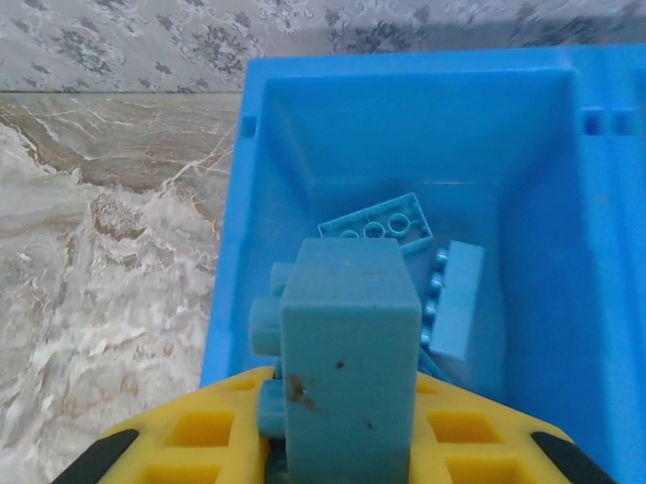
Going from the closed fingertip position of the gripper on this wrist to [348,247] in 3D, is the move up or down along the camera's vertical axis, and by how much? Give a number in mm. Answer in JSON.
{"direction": "up", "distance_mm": 34}

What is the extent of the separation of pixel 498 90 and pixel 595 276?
89mm

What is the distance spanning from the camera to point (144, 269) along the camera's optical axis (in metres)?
0.29

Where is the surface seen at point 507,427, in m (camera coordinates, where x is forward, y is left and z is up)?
(0.063, -0.029, -0.030)

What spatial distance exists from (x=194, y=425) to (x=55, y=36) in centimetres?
34.5

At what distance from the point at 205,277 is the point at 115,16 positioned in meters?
0.19

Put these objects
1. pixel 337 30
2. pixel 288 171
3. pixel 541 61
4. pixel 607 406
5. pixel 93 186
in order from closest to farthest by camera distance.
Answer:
1. pixel 607 406
2. pixel 541 61
3. pixel 288 171
4. pixel 337 30
5. pixel 93 186

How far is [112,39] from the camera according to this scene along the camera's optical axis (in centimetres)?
29.1

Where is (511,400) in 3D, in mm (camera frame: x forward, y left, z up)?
(215, -100, -87)

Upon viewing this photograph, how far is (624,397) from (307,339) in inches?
5.06

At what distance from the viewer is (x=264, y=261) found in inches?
7.27

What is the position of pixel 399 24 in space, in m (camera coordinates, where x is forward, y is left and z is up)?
(0.250, -0.045, 0.139)

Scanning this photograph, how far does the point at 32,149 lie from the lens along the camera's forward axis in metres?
0.33

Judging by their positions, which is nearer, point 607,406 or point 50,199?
point 607,406

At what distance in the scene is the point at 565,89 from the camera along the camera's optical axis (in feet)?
0.54

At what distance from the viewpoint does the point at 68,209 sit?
31.1 cm

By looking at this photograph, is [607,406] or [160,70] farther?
[160,70]

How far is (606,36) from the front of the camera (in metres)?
0.24

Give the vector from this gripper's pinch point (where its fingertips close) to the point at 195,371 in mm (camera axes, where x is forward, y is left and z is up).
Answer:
(169, 89, -50)

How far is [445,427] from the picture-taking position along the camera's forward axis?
6.9 centimetres

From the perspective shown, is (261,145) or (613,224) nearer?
(613,224)

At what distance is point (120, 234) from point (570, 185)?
0.29 meters

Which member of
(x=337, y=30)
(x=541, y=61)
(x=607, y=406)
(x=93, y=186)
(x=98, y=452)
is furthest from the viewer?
(x=93, y=186)

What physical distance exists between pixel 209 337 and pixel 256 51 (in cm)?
22.2

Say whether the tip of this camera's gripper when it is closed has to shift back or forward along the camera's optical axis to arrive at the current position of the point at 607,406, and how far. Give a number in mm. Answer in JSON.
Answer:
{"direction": "forward", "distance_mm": 36}

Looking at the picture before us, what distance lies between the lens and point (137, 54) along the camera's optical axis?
0.995ft

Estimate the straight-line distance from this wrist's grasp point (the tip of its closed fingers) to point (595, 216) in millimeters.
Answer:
119
